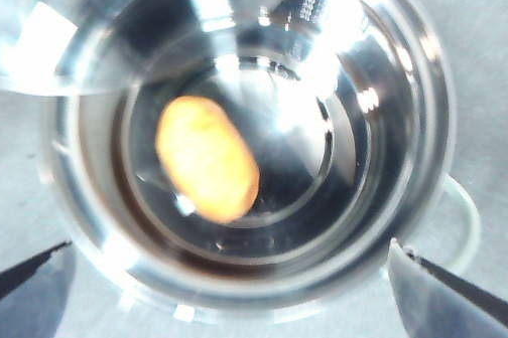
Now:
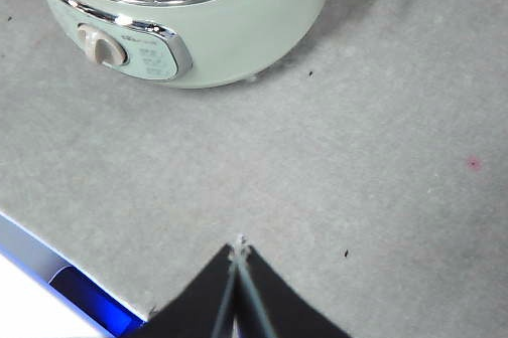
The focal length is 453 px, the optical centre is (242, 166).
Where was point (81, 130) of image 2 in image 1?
[105, 308]
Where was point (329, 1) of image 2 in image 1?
hidden
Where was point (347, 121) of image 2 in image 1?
out of view
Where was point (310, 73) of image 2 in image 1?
hidden
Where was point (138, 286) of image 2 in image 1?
out of view
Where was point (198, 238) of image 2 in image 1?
out of view
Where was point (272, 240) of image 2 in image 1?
out of view
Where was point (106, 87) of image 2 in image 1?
hidden
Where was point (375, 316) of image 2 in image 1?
out of view
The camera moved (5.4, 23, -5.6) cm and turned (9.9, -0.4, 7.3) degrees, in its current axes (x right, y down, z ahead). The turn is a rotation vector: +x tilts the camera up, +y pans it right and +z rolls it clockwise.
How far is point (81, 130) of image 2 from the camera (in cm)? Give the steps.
In image 1: (105, 308)
Lens distortion: small
With the camera's turn undone = (105, 308) rotated by (-9.9, 0.4, -7.3) degrees = (124, 417)
Disparity in y = 417 - 130 = 287 px
Pixels from centre = 417 - 166 = 251 px
Depth = (focal length * move down - pixels from centre * move ahead) / disparity = (453 * 23 - 251 * (-5.6)) / 287 = (10419 - (-1405.6)) / 287 = 11824.6 / 287 = 41.2 cm
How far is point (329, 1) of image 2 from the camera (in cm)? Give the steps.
In image 1: hidden, so can't triangulate
Estimated depth: about 43.7 cm
